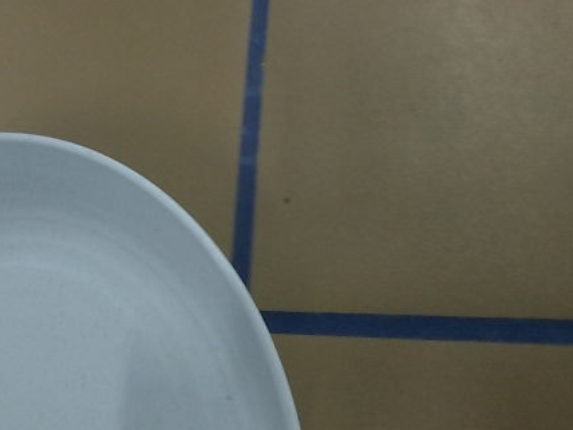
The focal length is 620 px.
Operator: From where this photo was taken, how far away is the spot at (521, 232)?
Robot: Around 27.7 cm.
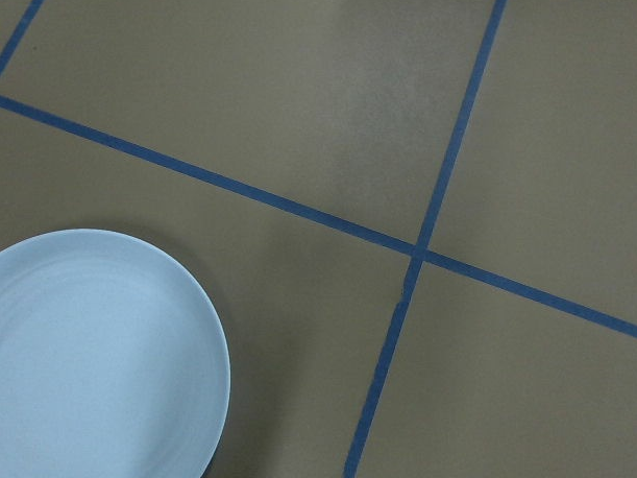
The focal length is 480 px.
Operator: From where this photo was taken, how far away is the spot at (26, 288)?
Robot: Around 38.2 cm.
